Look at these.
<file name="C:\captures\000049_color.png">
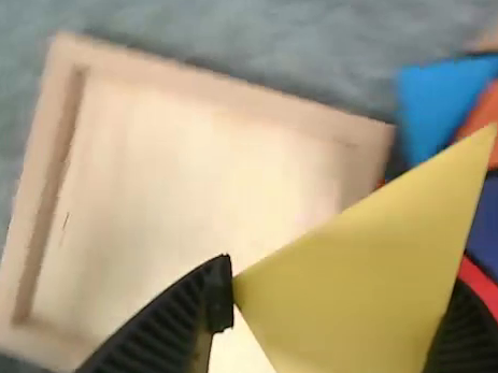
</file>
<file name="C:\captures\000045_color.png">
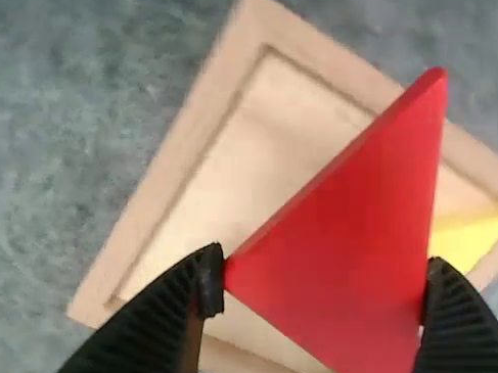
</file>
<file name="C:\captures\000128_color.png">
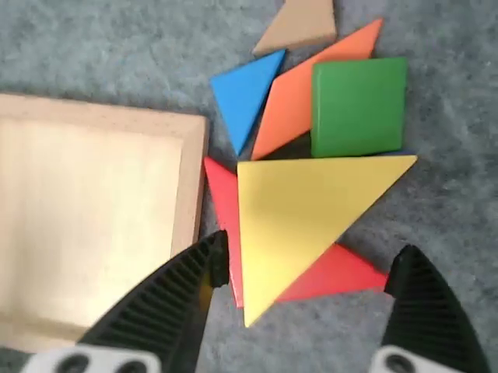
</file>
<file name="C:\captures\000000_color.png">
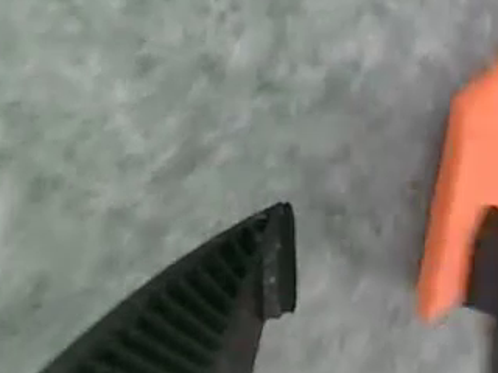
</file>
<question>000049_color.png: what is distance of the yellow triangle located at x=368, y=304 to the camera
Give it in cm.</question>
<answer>11.4 cm.</answer>
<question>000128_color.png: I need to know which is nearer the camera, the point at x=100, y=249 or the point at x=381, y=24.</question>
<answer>The point at x=381, y=24.</answer>
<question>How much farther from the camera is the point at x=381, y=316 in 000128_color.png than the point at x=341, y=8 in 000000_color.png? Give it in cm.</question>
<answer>2.9 cm.</answer>
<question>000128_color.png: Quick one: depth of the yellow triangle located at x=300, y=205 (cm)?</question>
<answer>13.6 cm.</answer>
